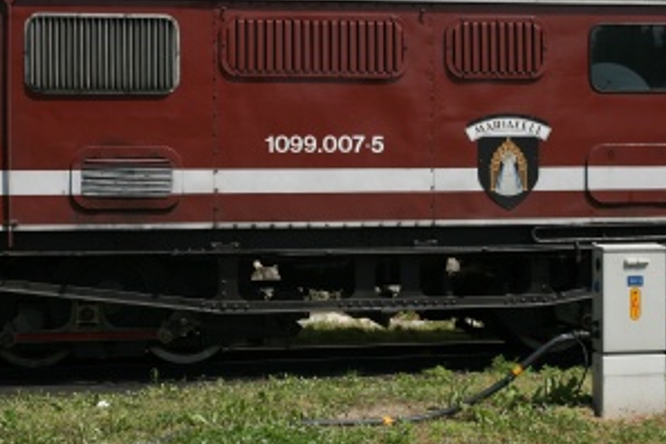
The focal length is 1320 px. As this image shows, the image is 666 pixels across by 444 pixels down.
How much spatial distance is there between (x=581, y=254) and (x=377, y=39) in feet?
8.83

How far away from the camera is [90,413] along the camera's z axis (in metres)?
9.73

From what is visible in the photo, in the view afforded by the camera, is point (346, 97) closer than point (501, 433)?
No

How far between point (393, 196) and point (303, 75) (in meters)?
1.32

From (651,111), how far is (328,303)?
3.48 m

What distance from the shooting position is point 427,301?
463 inches

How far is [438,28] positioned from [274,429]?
4424 millimetres

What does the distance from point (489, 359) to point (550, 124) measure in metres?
2.31

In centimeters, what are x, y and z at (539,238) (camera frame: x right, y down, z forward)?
(186, 15, 1194)

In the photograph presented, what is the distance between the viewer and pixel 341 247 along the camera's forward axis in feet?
38.2

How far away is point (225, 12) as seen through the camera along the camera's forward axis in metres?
11.4

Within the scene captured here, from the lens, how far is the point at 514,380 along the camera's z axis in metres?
10.4

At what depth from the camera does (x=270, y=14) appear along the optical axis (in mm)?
11517

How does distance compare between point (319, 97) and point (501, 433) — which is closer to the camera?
point (501, 433)

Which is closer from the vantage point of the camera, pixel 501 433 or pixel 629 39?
pixel 501 433

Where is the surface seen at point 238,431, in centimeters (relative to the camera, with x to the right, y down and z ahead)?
(-64, 141, 896)

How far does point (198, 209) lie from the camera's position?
11380 mm

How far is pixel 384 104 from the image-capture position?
1168 cm

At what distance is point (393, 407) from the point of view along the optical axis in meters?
9.99

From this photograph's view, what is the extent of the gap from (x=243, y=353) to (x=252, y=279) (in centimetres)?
118

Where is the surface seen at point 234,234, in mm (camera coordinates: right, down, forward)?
(-853, 106, 11460)
